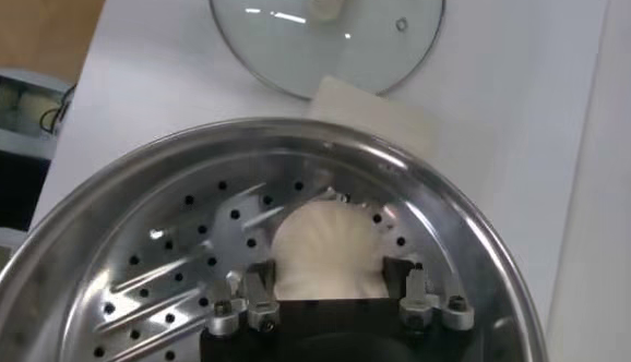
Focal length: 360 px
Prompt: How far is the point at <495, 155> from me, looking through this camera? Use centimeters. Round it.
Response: 44 cm

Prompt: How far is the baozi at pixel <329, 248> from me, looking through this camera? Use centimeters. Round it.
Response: 22 cm

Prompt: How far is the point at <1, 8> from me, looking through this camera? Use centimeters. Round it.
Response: 115 cm

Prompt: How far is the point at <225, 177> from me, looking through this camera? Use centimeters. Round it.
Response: 27 cm

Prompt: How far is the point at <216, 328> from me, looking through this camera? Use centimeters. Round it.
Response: 14 cm

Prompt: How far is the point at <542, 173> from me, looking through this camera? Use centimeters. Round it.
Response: 44 cm

